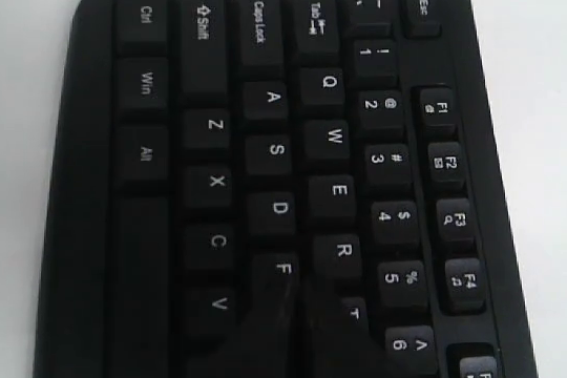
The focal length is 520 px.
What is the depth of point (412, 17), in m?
0.18
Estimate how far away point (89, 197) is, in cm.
15.8
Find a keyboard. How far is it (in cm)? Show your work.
Location: (255, 131)
Endpoints: (47, 224), (508, 223)
Size in pixels = √((508 − 47)² + (224 − 223)²) = 461 px
Actual size ≈ 14.3 cm
Depth = focal length × actual size / size in pixels = 520 × 14.3 / 461 = 16.1 cm
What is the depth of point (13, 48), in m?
0.18
